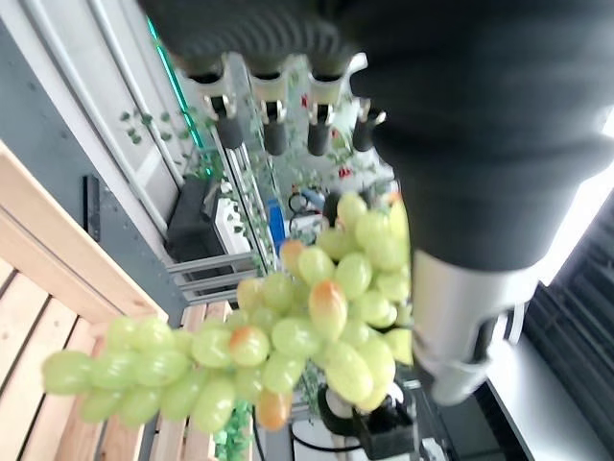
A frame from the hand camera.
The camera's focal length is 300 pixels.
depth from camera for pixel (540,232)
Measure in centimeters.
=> 6.0 cm
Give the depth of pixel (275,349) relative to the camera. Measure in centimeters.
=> 12.5 cm
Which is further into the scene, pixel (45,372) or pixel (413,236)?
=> pixel (45,372)
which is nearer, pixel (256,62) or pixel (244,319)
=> pixel (256,62)
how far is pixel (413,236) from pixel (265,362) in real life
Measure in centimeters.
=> 8.6 cm
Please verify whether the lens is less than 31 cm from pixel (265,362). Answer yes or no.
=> yes
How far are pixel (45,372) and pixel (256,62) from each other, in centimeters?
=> 16.9 cm
